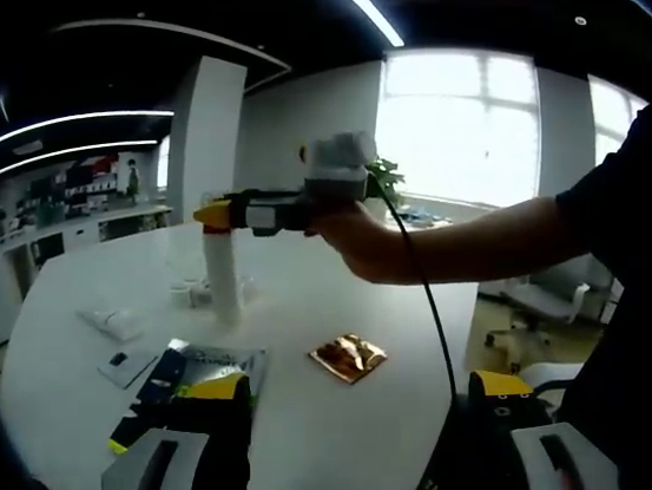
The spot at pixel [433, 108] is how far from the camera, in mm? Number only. 2087
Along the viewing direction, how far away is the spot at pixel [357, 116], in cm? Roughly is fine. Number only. 251
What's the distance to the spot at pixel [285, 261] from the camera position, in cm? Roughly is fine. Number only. 56
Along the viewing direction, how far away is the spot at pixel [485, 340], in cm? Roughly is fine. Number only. 141
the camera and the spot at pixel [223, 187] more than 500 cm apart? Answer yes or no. no
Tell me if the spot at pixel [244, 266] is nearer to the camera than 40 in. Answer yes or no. yes
